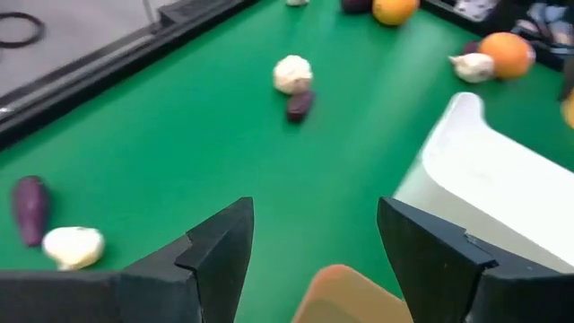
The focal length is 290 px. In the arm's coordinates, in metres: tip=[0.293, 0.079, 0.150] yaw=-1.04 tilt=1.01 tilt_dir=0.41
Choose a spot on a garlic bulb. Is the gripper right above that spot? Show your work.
Garlic bulb: pixel (475, 63)
Going straight down, the gripper lands at: (266, 303)
Gap right in the image ~ 0.283 m
Gap up in the image ~ 0.318 m
Image right, in the arm's axes = (cos(yaw), sin(yaw)) = (cos(-1.04), sin(-1.04)) = (0.506, -0.862)
Image up, in the arm's axes = (-sin(yaw), cos(yaw)) = (0.862, 0.506)
Move = gap right * image right + gap up * image up = 0.283 * (0.506, -0.862) + 0.318 * (0.862, 0.506) = (0.417, -0.083) m
New position = tip + move = (0.293, 0.079) + (0.417, -0.083) = (0.710, -0.004) m
Length of the move = sqrt(0.417**2 + (-0.083)**2) = 0.425 m
Lined up (within 0.02 m)? 0.425 >= 0.02, so no
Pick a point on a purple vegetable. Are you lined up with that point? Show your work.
Purple vegetable: pixel (30, 197)
Going straight down, the gripper lands at: (266, 303)
Gap right in the image ~ -0.193 m
Gap up in the image ~ 0.067 m
Image right, in the arm's axes = (cos(yaw), sin(yaw)) = (cos(-1.04), sin(-1.04)) = (0.506, -0.862)
Image up, in the arm's axes = (-sin(yaw), cos(yaw)) = (0.862, 0.506)
Move = gap right * image right + gap up * image up = -0.193 * (0.506, -0.862) + 0.067 * (0.862, 0.506) = (-0.040, 0.200) m
New position = tip + move = (0.293, 0.079) + (-0.040, 0.200) = (0.253, 0.279) m
Length of the move = sqrt((-0.040)**2 + 0.200**2) = 0.204 m
Lined up (within 0.02 m)? 0.204 >= 0.02, so no
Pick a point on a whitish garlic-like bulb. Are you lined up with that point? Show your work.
Whitish garlic-like bulb: pixel (73, 243)
Going straight down, the gripper lands at: (266, 303)
Gap right in the image ~ -0.144 m
Gap up in the image ~ 0.029 m
Image right, in the arm's axes = (cos(yaw), sin(yaw)) = (cos(-1.04), sin(-1.04)) = (0.506, -0.862)
Image up, in the arm's axes = (-sin(yaw), cos(yaw)) = (0.862, 0.506)
Move = gap right * image right + gap up * image up = -0.144 * (0.506, -0.862) + 0.029 * (0.862, 0.506) = (-0.048, 0.139) m
New position = tip + move = (0.293, 0.079) + (-0.048, 0.139) = (0.245, 0.218) m
Length of the move = sqrt((-0.048)**2 + 0.139**2) = 0.147 m
Lined up (within 0.02 m)? 0.147 >= 0.02, so no
